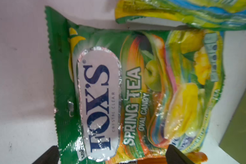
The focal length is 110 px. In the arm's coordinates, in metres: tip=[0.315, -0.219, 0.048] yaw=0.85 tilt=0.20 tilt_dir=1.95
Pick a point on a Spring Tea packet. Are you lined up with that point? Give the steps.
Spring Tea packet: pixel (122, 96)
Going straight down, the gripper lands at: (109, 149)
Gap right in the image ≈ 0.010 m
Gap up in the image ≈ 0.048 m
Image right, in the arm's axes = (cos(yaw), sin(yaw)) = (cos(0.85), sin(0.85)) = (0.660, 0.751)
Image up, in the arm's axes = (-sin(yaw), cos(yaw)) = (-0.751, 0.660)
Move = gap right × image right + gap up × image up = 0.010 × (0.660, 0.751) + 0.048 × (-0.751, 0.660) = (-0.029, 0.039) m
Target = tip + move = (0.315, -0.219) + (-0.029, 0.039) = (0.286, -0.180) m
Distance to move = √((-0.029)² + 0.039²) = 0.049 m
Lined up (within 0.02 m)? 0.049 ≥ 0.02, so no
